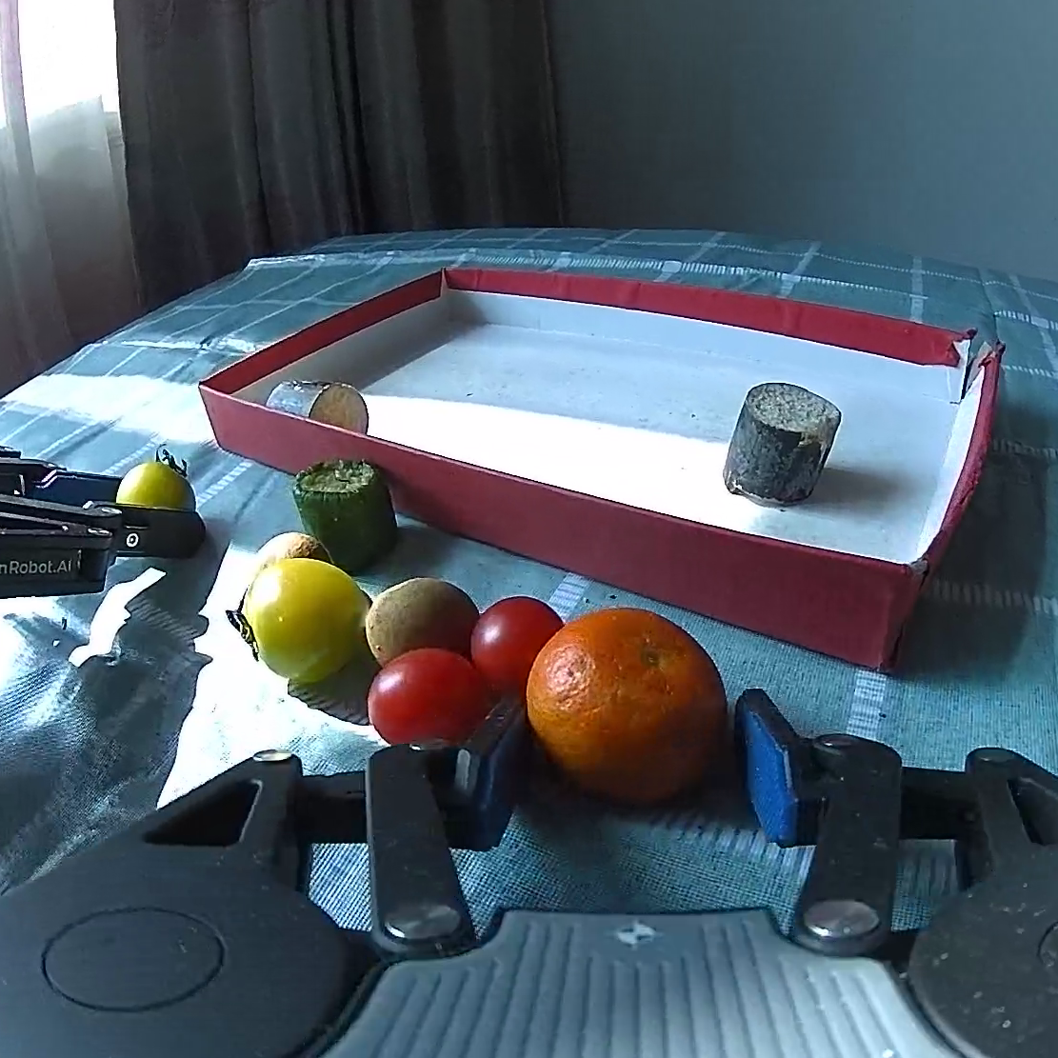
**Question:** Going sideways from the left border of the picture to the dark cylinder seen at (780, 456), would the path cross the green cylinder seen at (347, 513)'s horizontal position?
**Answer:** yes

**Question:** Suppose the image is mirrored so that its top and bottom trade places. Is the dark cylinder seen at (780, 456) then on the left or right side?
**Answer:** right

